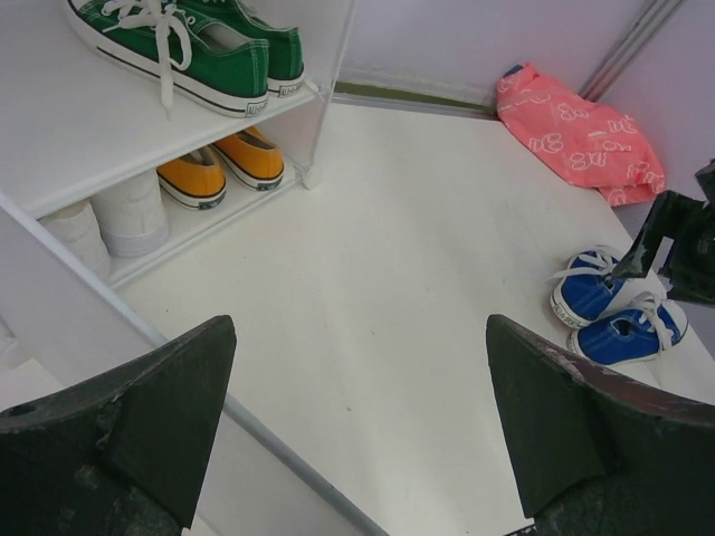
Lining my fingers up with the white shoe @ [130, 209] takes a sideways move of 23.0 cm to the left.
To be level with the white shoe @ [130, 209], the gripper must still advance 24.2 cm.
